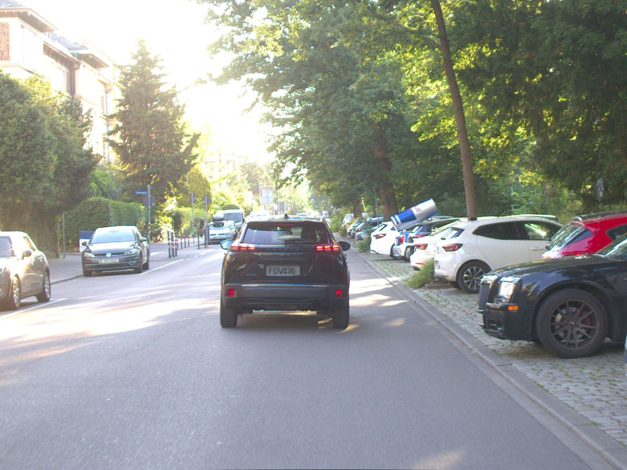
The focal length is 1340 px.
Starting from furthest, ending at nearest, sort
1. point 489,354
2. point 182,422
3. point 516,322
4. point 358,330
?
point 358,330, point 489,354, point 516,322, point 182,422

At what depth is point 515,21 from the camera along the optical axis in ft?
96.8

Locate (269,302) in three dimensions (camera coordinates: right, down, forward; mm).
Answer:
(-573, 864, 17294)

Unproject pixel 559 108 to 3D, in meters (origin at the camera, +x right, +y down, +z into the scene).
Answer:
(5.11, -2.63, 27.92)

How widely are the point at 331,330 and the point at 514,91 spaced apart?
40.1 ft

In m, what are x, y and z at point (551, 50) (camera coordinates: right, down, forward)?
(4.77, -3.68, 26.83)

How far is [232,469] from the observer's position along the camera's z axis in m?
7.70

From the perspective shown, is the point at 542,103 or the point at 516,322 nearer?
the point at 516,322

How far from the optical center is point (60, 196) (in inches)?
1988

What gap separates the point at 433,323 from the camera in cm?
1895

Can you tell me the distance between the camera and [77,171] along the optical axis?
52926mm

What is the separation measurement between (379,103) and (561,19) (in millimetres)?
21900

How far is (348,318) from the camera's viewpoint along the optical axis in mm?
17754

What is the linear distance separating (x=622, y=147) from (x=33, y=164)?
21.7 metres

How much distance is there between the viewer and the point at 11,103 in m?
42.6

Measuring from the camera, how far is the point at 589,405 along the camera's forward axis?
10.4 meters

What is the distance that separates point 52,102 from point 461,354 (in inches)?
1568

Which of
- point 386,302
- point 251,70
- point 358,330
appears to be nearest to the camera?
point 358,330

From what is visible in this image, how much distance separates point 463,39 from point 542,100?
243 centimetres

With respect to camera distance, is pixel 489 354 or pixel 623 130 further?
pixel 623 130

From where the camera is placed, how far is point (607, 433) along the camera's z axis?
29.8 feet

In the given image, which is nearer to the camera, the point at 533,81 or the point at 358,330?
the point at 358,330

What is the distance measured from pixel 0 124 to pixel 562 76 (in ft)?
69.7
